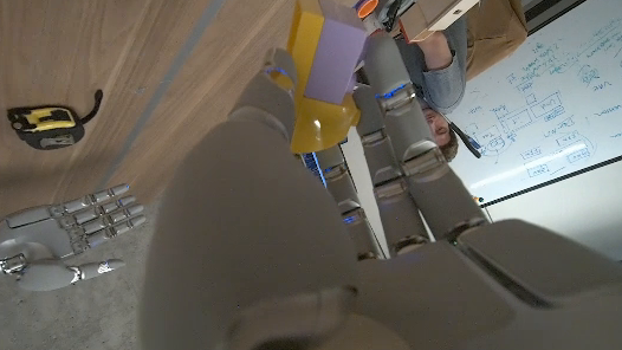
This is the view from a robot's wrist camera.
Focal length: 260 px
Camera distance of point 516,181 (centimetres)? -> 168.4 cm
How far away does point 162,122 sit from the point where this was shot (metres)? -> 0.514 m
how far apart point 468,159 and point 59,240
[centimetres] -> 200.1 cm
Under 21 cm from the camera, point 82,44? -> nope
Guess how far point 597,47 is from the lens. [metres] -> 1.447 m
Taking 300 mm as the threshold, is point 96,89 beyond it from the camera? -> yep
